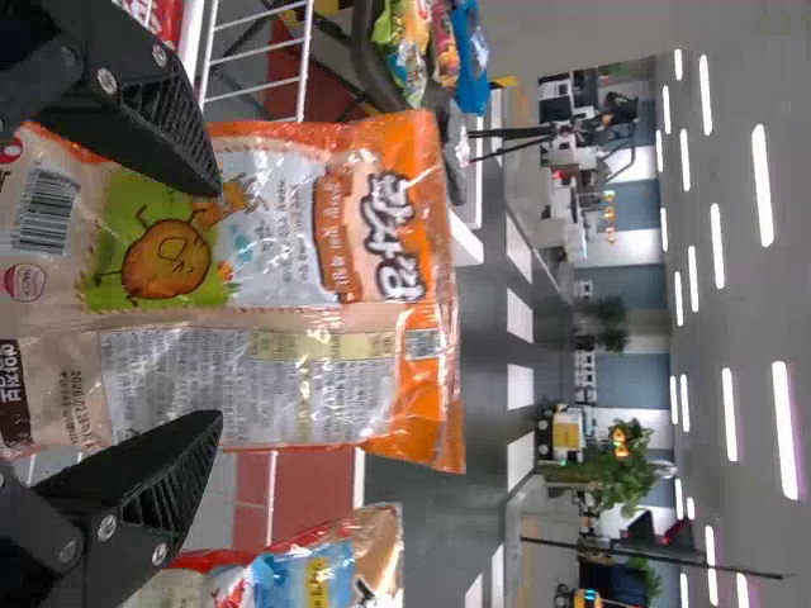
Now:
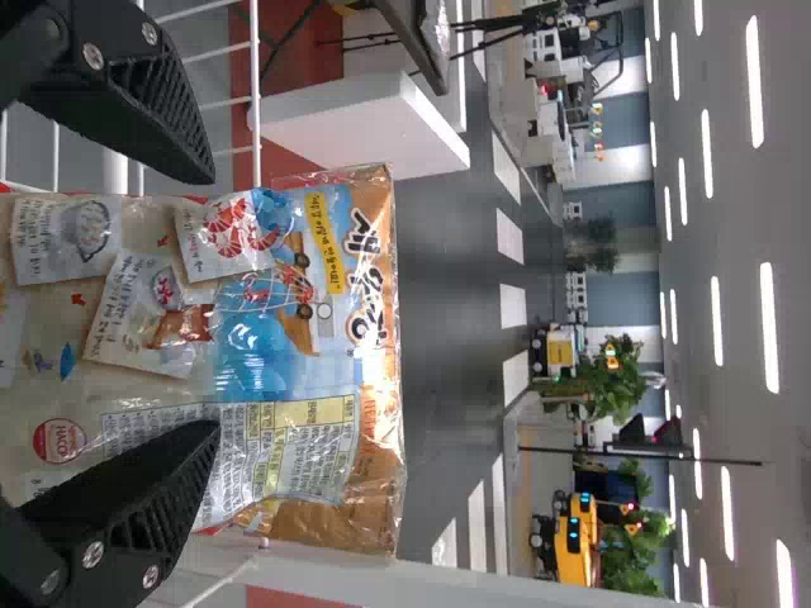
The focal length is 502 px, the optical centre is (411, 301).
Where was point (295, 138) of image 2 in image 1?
hidden
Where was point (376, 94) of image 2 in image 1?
hidden
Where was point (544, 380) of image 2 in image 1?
[549, 464]
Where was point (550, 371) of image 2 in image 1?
[556, 455]
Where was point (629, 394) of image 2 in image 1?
[637, 485]
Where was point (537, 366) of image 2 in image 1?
[543, 448]
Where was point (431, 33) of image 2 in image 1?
[452, 156]
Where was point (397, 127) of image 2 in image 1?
hidden
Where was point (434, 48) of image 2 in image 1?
[454, 169]
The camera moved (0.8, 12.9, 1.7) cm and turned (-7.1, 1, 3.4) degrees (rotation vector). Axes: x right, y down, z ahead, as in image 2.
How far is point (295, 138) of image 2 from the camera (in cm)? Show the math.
Match in image 1: hidden, so can't triangulate
Depth ~ 187.8 cm
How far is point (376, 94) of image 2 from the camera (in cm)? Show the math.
Match in image 1: hidden, so can't triangulate
Depth ~ 161.5 cm
